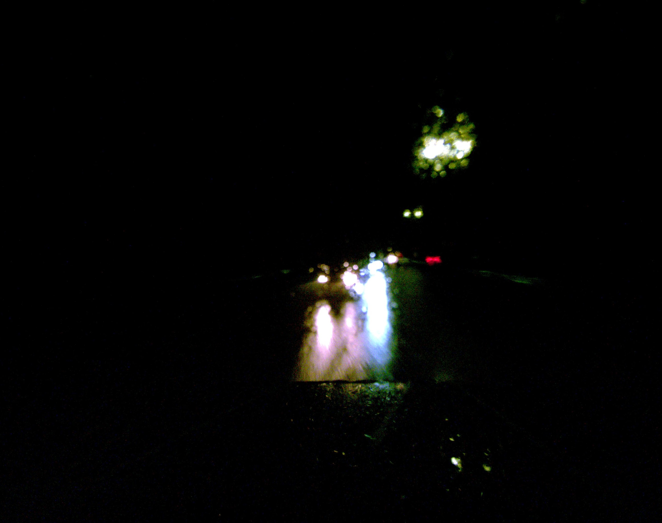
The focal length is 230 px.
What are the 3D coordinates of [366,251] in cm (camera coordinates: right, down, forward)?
(962, -341, 6527)

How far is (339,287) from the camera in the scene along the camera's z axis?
9.48 metres

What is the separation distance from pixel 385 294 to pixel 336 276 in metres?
2.29

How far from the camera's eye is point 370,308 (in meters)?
7.61

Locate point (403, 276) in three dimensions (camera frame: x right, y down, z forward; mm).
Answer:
(5662, 1009, 18503)

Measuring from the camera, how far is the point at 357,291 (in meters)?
10.1

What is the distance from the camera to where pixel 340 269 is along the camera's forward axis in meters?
9.96

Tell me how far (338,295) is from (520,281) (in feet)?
21.2

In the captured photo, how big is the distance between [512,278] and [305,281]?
40.7 ft

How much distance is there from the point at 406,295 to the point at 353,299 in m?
2.24

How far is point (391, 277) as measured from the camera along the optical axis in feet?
60.4

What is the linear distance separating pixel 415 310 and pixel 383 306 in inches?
43.4

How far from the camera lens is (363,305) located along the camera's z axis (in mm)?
8070

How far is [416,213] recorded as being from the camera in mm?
46975

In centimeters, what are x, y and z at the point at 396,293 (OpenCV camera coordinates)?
(282, 130, 1026)

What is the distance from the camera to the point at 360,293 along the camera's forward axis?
35.4 ft

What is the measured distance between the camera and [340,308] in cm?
988

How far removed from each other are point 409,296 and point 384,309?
2619 mm
